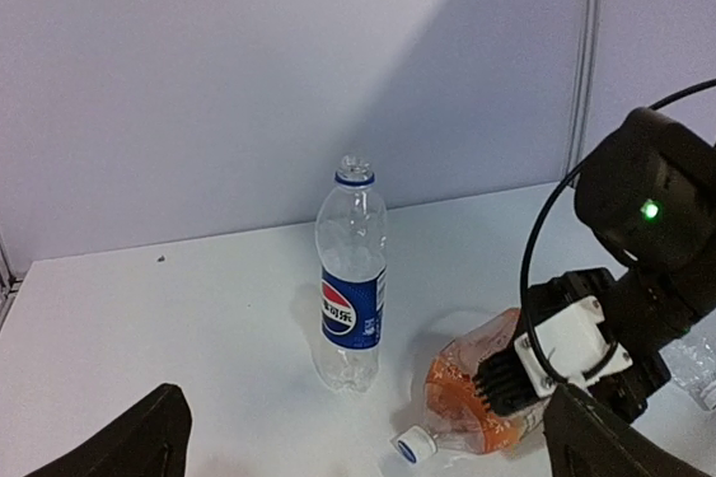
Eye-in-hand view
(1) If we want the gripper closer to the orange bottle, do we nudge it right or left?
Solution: right
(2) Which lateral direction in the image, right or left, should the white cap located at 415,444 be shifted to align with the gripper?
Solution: left
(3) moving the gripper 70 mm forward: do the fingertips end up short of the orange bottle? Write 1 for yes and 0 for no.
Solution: 1
